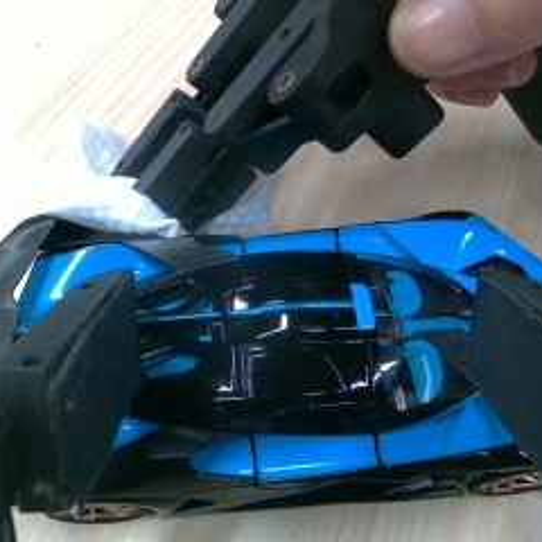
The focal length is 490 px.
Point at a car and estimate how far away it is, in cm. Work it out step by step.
Position in the image: (308, 403)
Opposite edges: (290, 234), (308, 502)
Span in pixels = sqrt((308 - 290)^2 + (502 - 234)^2) = 269 px
Actual span: about 5.6 cm
Distance from the camera = focal length * actual span / span in pixels = 490 * 5.6 / 269 = 10.2 cm
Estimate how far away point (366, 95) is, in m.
0.099
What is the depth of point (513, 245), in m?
0.115
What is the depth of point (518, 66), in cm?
11.6
